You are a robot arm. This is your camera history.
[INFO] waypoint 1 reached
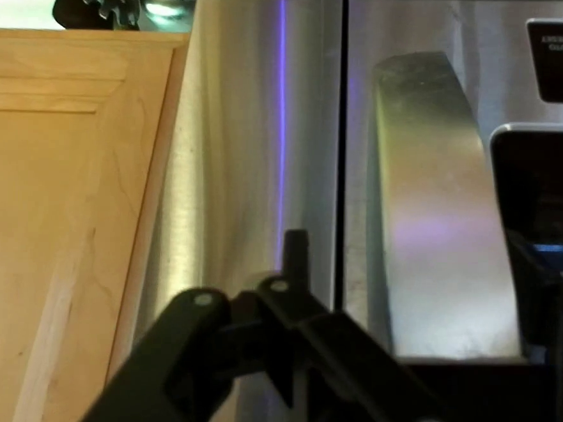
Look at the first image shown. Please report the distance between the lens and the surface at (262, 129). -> 21.2 cm
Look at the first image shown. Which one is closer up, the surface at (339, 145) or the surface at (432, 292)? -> the surface at (432, 292)
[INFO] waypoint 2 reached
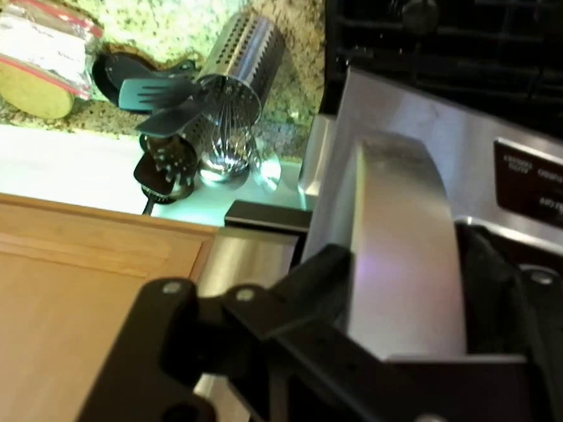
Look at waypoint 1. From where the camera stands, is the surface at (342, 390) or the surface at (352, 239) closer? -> the surface at (342, 390)
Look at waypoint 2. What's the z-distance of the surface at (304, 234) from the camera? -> 42.1 cm
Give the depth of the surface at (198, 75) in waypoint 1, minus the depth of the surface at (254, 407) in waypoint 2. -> 11.3 cm
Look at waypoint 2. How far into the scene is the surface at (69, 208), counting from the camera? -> 55.6 cm
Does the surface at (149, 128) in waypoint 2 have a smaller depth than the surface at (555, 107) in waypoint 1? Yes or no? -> no
